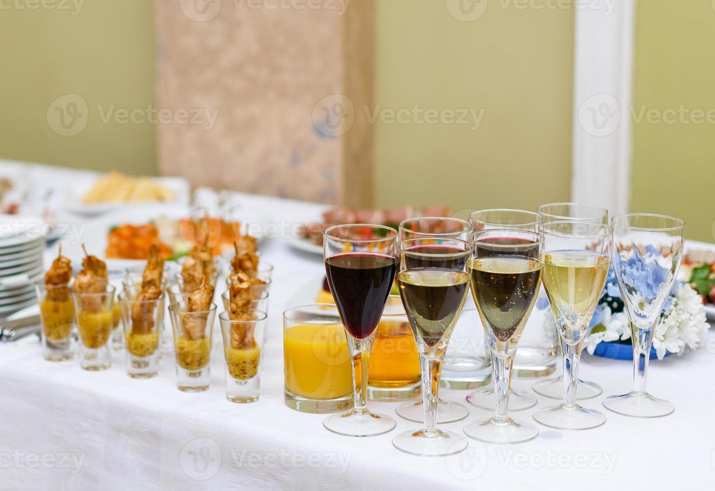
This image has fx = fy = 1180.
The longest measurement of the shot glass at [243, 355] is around 84 millimeters.
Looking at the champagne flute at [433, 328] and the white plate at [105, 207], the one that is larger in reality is the white plate.
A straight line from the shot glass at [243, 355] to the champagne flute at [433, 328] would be 202 millimeters long.
